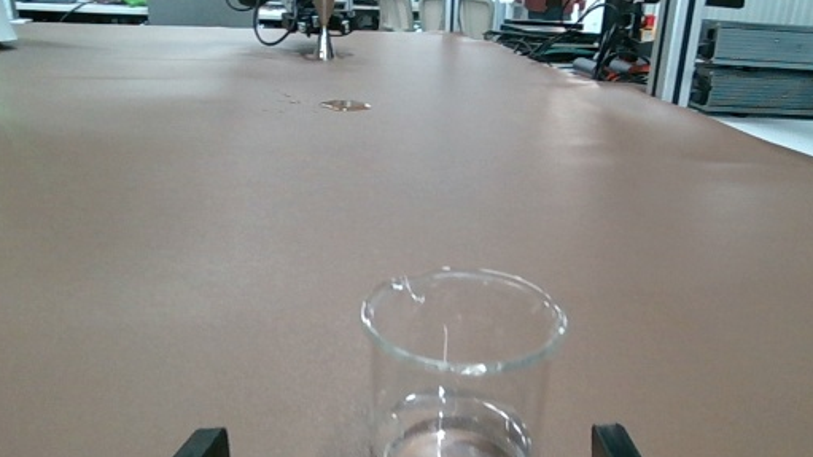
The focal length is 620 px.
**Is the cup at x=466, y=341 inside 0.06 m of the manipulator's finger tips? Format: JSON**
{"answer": false}

